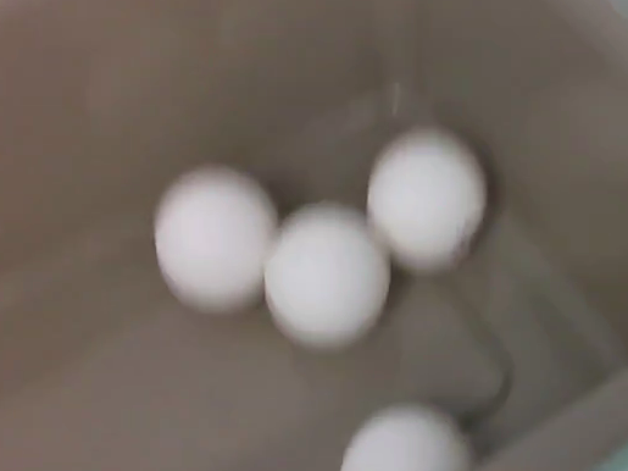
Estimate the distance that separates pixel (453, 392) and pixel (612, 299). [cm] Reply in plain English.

The distance is about 6.1 centimetres.

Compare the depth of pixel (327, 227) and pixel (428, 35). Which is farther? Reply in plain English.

pixel (428, 35)

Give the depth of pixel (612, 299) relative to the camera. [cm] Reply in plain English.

Depth: 34.8 centimetres.

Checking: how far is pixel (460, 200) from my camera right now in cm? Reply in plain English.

Somewhere near 34.7 centimetres.

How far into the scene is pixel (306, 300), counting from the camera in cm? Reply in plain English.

About 33.9 centimetres from the camera.

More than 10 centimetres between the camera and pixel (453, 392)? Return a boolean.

true

